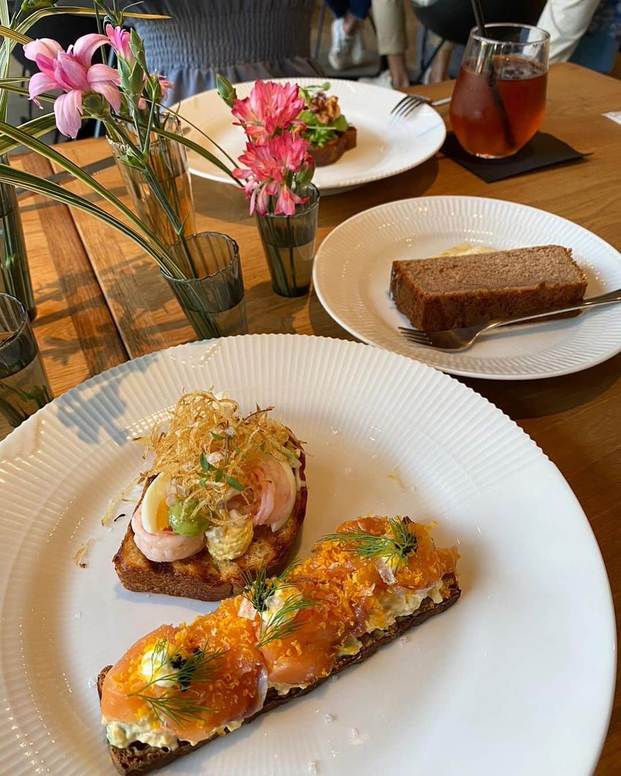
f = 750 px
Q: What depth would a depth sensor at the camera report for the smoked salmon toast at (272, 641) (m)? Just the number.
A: 0.310
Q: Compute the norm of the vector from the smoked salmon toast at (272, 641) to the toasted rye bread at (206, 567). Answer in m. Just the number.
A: 0.051
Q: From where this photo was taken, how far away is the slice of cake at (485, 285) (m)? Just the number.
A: 0.457
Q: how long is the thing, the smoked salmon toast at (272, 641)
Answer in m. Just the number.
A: 0.166
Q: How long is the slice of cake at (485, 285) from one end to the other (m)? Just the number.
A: 0.119
